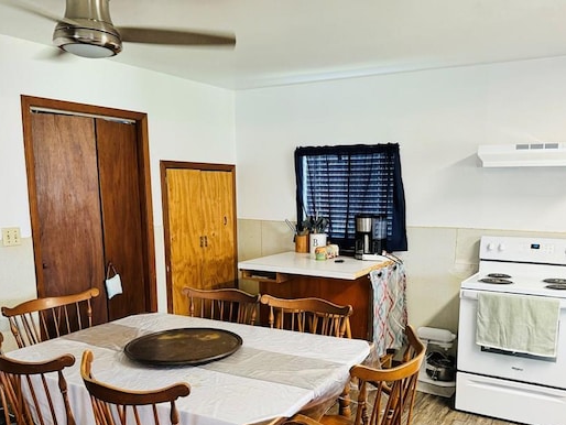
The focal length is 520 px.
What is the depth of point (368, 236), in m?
3.97
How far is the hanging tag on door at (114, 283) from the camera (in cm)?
357.2
